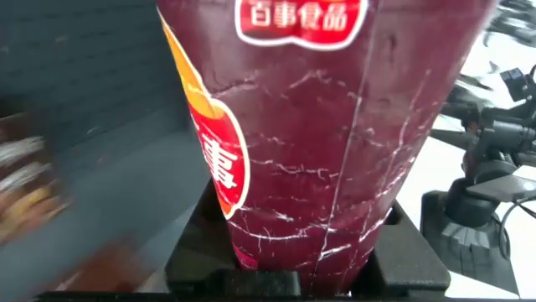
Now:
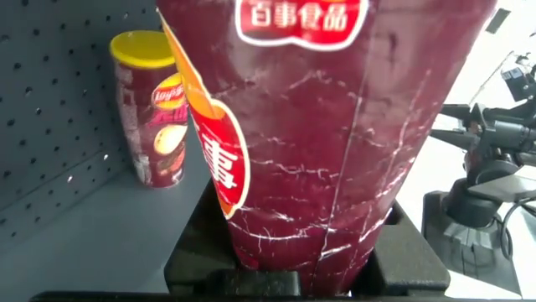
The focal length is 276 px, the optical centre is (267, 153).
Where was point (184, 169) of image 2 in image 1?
hidden
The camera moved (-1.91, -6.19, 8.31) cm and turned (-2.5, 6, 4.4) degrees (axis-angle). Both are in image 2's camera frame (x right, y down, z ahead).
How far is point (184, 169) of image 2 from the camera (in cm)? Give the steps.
In image 1: hidden, so can't triangulate
Estimated depth ≈ 39.8 cm
